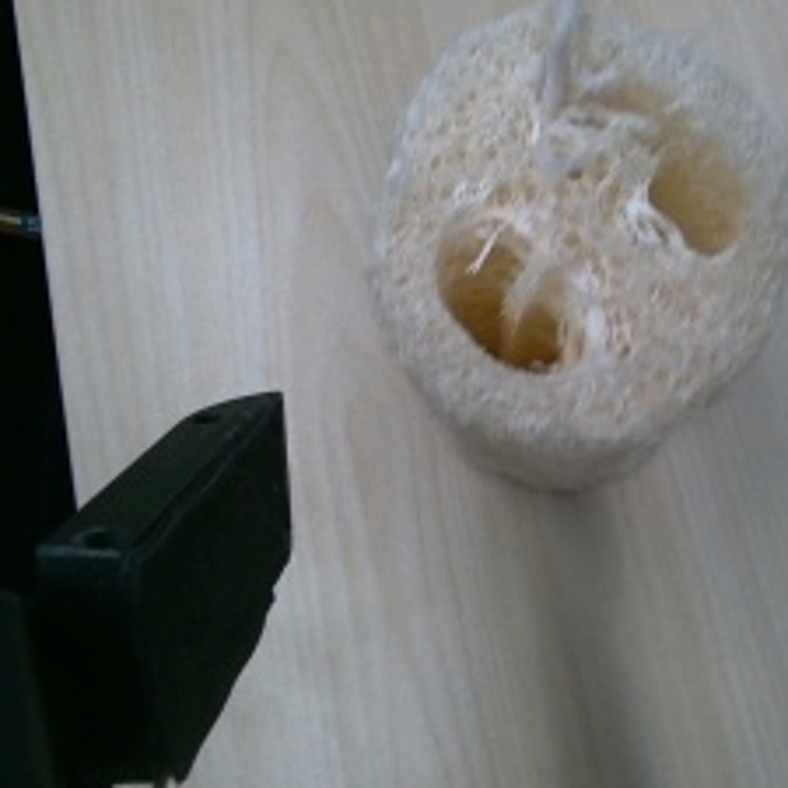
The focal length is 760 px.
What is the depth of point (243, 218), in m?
0.189
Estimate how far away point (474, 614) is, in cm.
17.0
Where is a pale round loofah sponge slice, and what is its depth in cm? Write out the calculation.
Pixel: (583, 246)
Edge pixels: (414, 377), (732, 81)
Size in the image = √((732 − 414)² + (377 − 81)²) = 434 px
Actual size ≈ 5.9 cm
Distance from the camera = focal length × actual size ÷ size in the image = 760 × 5.9 ÷ 434 = 10.3 cm
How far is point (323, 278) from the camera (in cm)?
18.5
